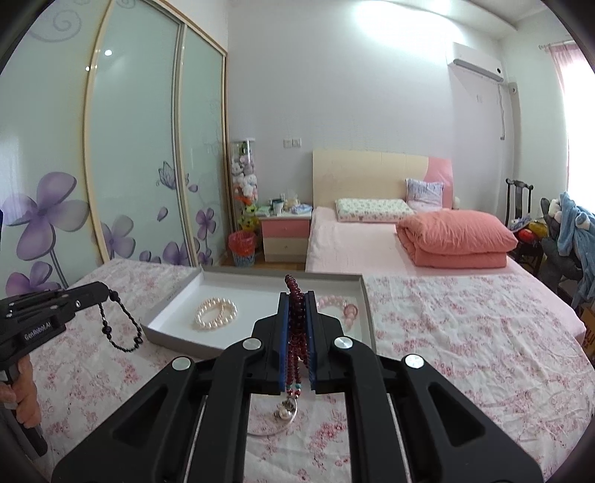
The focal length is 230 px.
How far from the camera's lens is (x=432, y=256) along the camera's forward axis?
1053mm

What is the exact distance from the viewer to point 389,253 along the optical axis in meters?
1.27

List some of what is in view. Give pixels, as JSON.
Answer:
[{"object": "pearl bracelets", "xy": [215, 314]}, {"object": "black bead bracelet", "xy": [121, 327]}, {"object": "dark red bead string", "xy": [296, 327]}]

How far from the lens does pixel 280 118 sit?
2.05m

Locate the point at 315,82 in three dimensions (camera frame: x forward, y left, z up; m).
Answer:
(1.879, -0.179, 1.573)

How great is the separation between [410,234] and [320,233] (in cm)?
62.0

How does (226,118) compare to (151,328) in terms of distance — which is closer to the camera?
(151,328)

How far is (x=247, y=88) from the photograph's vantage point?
1.95 metres

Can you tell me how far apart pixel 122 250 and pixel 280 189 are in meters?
1.64

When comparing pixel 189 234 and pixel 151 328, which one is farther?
pixel 189 234

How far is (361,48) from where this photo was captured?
5.472 ft

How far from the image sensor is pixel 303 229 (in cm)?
202.8

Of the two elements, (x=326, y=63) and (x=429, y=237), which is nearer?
(x=429, y=237)

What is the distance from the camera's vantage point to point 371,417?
4.1cm

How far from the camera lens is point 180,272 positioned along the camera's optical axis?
0.50 m

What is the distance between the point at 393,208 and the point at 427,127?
1.03m

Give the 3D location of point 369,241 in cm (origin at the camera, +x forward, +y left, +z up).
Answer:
(143.4, -47.0, -0.3)

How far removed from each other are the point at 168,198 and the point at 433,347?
1604 mm
